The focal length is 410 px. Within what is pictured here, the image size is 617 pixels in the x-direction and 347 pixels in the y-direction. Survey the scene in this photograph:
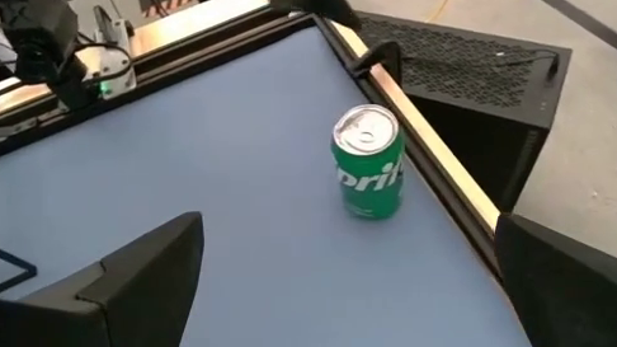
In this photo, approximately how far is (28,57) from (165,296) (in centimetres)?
55.5

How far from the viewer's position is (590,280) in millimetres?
73

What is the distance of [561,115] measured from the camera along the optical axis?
1471 mm

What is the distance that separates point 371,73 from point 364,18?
1.934ft

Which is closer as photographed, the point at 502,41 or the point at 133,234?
the point at 133,234

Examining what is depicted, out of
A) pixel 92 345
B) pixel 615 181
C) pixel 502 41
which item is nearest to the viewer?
pixel 92 345

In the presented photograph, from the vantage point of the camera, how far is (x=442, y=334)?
34.5cm

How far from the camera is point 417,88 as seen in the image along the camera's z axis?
891 mm

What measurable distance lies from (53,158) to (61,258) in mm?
164

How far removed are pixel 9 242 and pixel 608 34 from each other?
2.079 meters

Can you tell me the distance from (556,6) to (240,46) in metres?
1.779

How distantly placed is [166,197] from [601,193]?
1347 millimetres

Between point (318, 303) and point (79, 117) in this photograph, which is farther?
point (79, 117)

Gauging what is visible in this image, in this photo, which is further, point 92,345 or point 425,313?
point 425,313

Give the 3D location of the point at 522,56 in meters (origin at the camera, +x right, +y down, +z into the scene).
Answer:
(0.470, -0.257, 0.884)

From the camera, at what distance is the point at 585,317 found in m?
0.075

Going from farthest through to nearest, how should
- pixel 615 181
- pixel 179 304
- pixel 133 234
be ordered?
pixel 615 181 > pixel 133 234 > pixel 179 304

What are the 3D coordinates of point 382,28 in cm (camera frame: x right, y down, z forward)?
(18.6, -36.3, 101.6)

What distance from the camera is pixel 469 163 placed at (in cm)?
95.0

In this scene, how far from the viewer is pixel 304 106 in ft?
1.779

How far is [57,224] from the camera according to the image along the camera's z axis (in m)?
0.508

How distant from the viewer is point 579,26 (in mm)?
1704

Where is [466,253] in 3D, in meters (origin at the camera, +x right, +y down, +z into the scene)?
(0.148, 0.075, 0.384)
